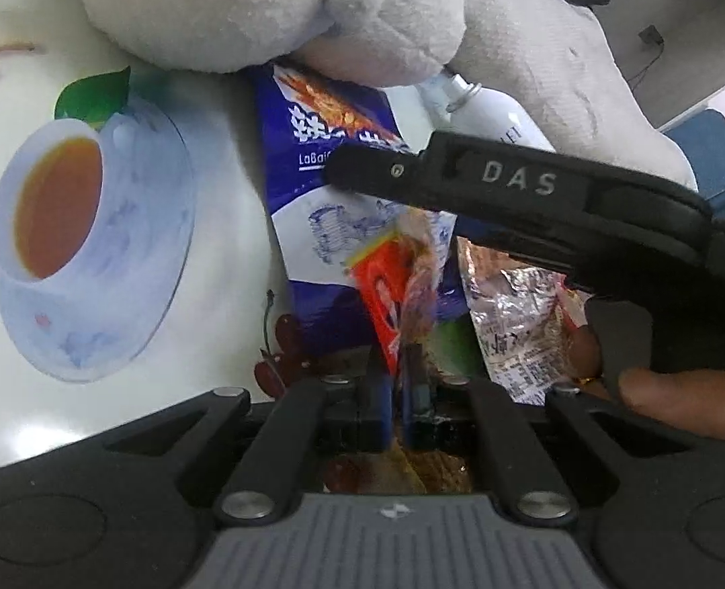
Operator: Distance of the small red-and-orange snack packet at pixel (x=392, y=297) from the lens (centimeters)?
Robot: 16.7
Operator: Distance of point (x=332, y=176) from the lens (centimeters)?
Robot: 19.0
Operator: Distance of point (x=171, y=317) from the lens (centimeters)?
Robot: 15.2
